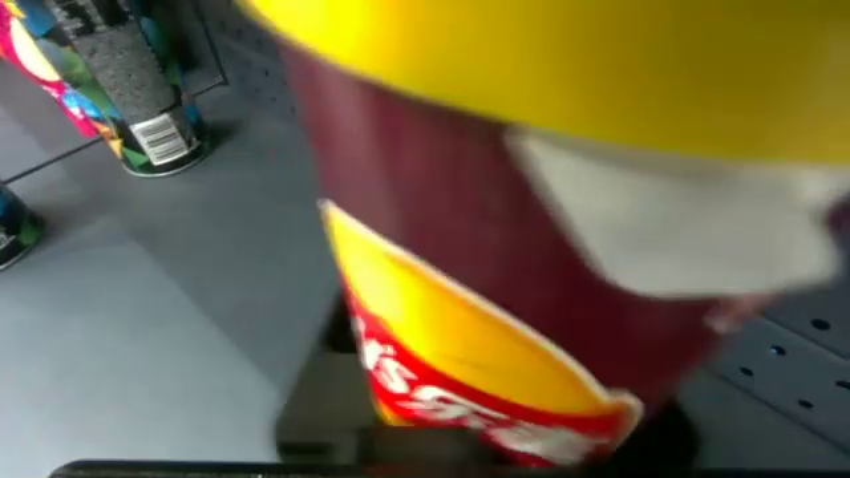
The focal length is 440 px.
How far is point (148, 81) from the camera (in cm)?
27.4
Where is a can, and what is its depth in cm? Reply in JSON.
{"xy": [101, 41], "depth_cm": 24.8}
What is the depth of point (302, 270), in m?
0.27
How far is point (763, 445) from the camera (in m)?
0.20
